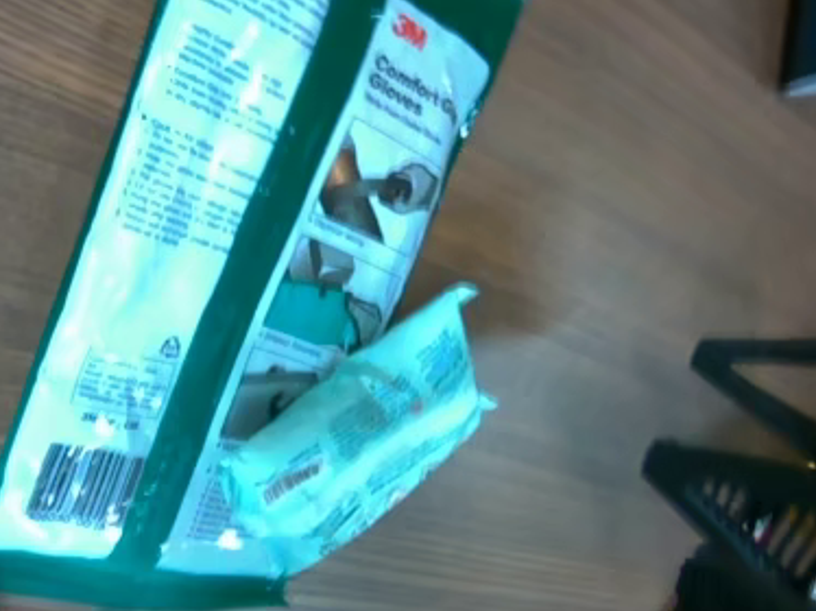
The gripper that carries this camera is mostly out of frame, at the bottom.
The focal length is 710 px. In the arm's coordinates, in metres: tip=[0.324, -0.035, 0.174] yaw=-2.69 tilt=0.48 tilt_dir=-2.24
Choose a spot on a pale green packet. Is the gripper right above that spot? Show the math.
Pale green packet: pixel (363, 437)
Where the gripper would land: (126, 317)
Error right in the image ≈ 0.082 m
Error up in the image ≈ -0.050 m
Image right, in the arm's axes = (cos(yaw), sin(yaw)) = (cos(-2.69), sin(-2.69)) = (-0.900, -0.436)
Image up, in the arm's axes = (-sin(yaw), cos(yaw)) = (0.436, -0.900)
Move = error right × image right + error up × image up = 0.082 × (-0.900, -0.436) + (-0.050) × (0.436, -0.900) = (-0.096, 0.009) m
Target = tip + move = (0.324, -0.035) + (-0.096, 0.009) = (0.228, -0.026) m
Length of the move = √((-0.096)² + 0.009²) = 0.096 m
Lined up (within 0.02 m)? 0.096 ≥ 0.02, so no
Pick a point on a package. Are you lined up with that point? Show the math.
Package: pixel (324, 53)
Where the gripper would land: (126, 317)
Error right in the image ≈ 0.077 m
Error up in the image ≈ 0.092 m
Image right, in the arm's axes = (cos(yaw), sin(yaw)) = (cos(-2.69), sin(-2.69)) = (-0.900, -0.436)
Image up, in the arm's axes = (-sin(yaw), cos(yaw)) = (0.436, -0.900)
Move = error right × image right + error up × image up = 0.077 × (-0.900, -0.436) + 0.092 × (0.436, -0.900) = (-0.029, -0.116) m
Target = tip + move = (0.324, -0.035) + (-0.029, -0.116) = (0.295, -0.151) m
Length of the move = √((-0.029)² + (-0.116)²) = 0.120 m
Lined up (within 0.02 m)? 0.120 ≥ 0.02, so no
